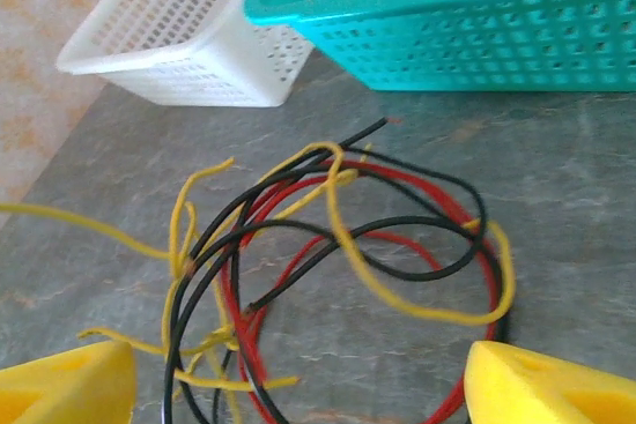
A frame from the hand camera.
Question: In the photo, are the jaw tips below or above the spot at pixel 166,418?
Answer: In the photo, the jaw tips are above the spot at pixel 166,418.

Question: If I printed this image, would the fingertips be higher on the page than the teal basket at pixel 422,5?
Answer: No.

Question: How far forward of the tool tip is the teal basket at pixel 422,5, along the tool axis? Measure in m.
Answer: The teal basket at pixel 422,5: 0.134 m.

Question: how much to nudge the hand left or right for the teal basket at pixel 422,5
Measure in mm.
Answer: About 51 mm to the right.

